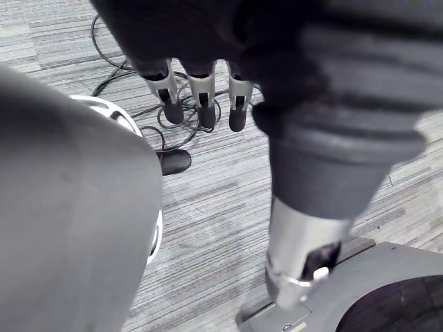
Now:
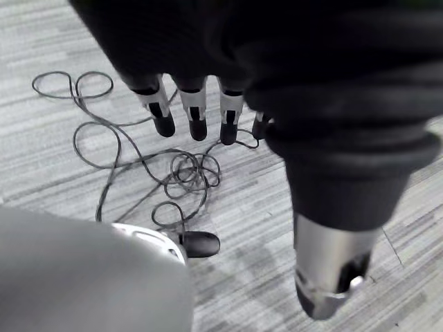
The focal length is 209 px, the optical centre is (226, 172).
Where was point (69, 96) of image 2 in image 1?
out of view
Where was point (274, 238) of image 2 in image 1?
hidden
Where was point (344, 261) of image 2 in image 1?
on the gripper
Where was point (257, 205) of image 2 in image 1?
hidden
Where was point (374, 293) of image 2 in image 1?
hidden
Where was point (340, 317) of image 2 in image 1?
hidden
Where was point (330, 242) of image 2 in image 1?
on the gripper
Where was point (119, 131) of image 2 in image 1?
hidden
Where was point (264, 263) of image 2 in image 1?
hidden
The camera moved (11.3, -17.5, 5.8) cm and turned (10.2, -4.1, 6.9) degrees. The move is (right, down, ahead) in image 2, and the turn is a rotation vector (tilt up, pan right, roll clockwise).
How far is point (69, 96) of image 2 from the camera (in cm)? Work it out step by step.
In image 1: out of view, so can't triangulate
Depth ~ 59.6 cm
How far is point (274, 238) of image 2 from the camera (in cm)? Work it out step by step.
In image 1: hidden, so can't triangulate
Depth ~ 57.2 cm
